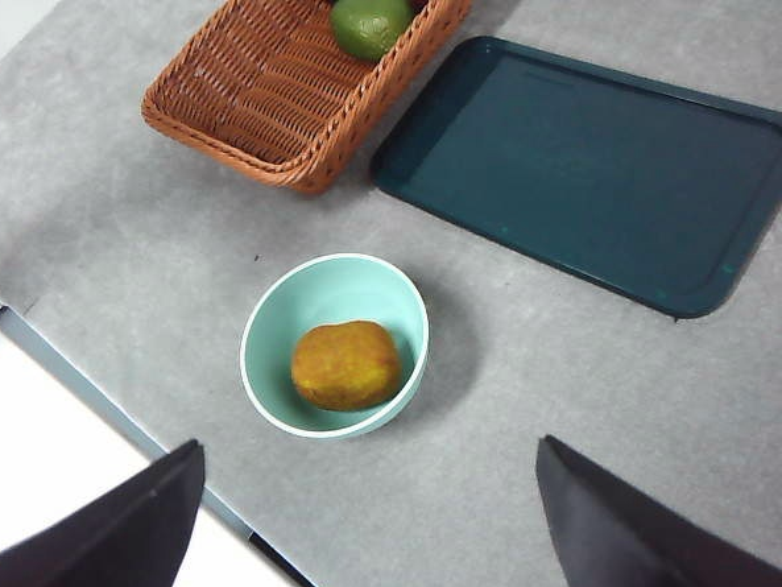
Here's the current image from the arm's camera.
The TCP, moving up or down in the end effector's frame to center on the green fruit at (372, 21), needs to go 5 inches up.
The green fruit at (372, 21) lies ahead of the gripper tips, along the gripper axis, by 16 inches.
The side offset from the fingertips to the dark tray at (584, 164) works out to 6 inches to the right.
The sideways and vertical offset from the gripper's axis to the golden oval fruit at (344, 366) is 1 inch to the left and 3 inches down.
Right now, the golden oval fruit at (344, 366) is 9 inches from the gripper tips.
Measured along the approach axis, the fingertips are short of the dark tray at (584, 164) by 13 inches.
